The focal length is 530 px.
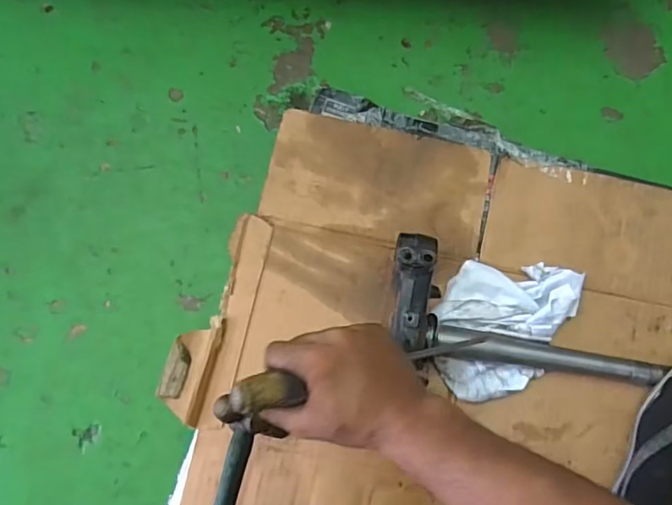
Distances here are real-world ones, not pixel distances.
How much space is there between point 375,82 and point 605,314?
1.310 feet

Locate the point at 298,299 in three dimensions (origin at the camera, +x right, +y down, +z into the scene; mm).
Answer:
(-39, 54, 618)

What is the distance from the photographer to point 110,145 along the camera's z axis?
686 mm

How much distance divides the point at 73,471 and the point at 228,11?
0.578m

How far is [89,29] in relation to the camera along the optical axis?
0.722 meters

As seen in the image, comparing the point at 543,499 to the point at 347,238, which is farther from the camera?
the point at 347,238

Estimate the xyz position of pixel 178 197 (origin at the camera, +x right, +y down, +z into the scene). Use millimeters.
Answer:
(-184, -66, 663)

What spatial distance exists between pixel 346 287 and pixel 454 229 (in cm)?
14.3

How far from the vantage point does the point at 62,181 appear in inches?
26.88

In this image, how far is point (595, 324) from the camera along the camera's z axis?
0.582 m

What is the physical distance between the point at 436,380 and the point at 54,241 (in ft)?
1.559

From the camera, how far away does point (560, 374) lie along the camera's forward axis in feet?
1.856

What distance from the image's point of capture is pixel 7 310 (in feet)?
2.155

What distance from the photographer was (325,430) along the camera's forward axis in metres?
0.386

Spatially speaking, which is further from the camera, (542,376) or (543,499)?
(542,376)

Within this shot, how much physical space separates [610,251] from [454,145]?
224mm

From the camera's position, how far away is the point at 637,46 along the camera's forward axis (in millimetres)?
655

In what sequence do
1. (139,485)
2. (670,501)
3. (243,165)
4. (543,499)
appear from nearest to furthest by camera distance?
(543,499), (670,501), (139,485), (243,165)

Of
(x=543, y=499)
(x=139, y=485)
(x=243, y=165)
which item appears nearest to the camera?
(x=543, y=499)

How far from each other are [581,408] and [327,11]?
58.4cm

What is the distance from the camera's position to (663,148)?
62.2 centimetres

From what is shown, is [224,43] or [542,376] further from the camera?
[224,43]

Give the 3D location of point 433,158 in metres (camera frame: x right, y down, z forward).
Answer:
(0.120, -0.113, 0.628)
